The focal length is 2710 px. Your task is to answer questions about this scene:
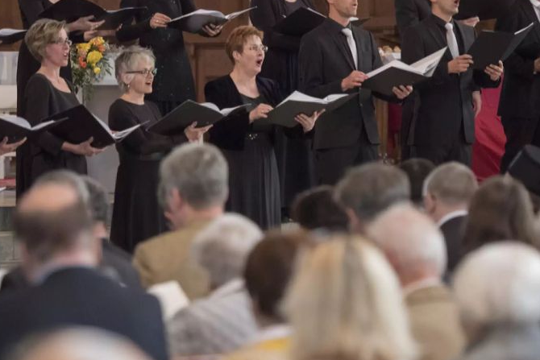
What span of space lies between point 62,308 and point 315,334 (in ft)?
3.73

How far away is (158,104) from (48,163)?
2.77m

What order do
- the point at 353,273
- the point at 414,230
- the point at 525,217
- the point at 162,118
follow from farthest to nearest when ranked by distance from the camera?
the point at 162,118, the point at 525,217, the point at 414,230, the point at 353,273

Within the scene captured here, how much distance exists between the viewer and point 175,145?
15.1 m

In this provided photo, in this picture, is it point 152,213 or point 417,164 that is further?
point 152,213

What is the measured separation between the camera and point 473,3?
16.6 m

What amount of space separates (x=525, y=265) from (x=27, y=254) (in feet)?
3.71

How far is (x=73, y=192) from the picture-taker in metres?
6.24

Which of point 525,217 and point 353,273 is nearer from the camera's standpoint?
point 353,273

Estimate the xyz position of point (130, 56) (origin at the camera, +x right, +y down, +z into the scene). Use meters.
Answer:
(-0.78, -0.70, 15.30)

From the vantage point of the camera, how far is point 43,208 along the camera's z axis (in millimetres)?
6056

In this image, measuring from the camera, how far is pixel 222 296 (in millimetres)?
7263

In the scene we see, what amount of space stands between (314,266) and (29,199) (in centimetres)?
149

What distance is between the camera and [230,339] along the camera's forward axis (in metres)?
7.38

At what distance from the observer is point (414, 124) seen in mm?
16575

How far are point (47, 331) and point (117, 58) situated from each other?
9695 mm

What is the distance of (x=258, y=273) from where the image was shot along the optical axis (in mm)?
6333

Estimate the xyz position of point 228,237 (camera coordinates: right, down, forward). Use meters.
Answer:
(-0.11, 0.16, 7.34)

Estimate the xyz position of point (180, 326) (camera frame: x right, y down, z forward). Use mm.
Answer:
(-244, 402, 7428)

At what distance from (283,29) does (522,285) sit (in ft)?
36.1

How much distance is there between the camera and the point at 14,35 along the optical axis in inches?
599

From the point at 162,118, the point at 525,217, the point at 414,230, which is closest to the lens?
the point at 414,230

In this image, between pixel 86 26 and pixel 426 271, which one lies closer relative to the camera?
pixel 426 271
